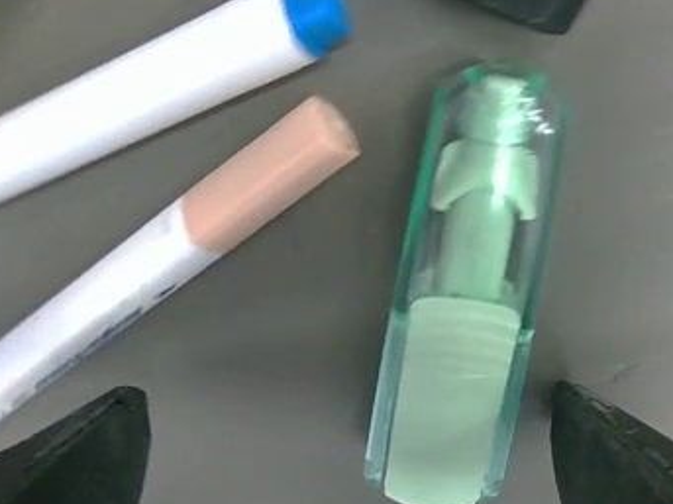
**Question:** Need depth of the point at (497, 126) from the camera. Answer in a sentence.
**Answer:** The image puts the point at (497, 126) at a depth of 11.7cm.

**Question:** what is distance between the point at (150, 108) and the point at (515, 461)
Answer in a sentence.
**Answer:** The estimated distance from the point at (515, 461) to the point at (150, 108) is 9.9cm.

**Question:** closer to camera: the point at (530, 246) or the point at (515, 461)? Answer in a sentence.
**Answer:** Of the point at (515, 461) and the point at (530, 246), the one nearer the lens is the point at (530, 246).

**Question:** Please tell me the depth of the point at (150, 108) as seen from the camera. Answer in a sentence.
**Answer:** The camera is separated from the point at (150, 108) by 12.5cm.

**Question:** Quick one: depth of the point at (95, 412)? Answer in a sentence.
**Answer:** From the lens, the point at (95, 412) is about 12.8cm away.

